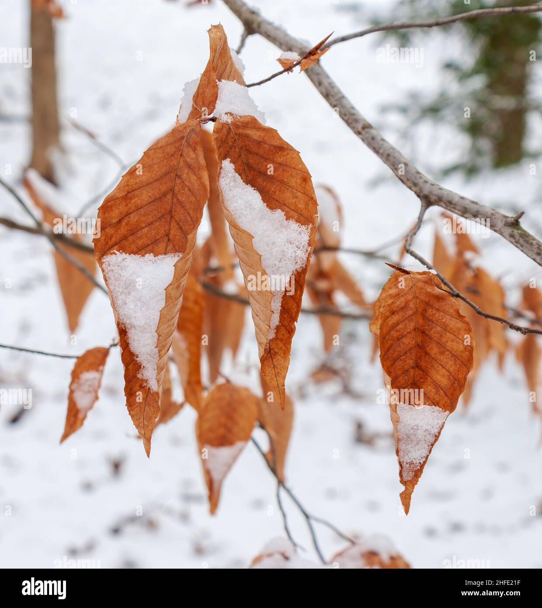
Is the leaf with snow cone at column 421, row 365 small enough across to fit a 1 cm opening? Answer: no
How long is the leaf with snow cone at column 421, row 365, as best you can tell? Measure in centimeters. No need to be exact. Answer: approximately 7 cm
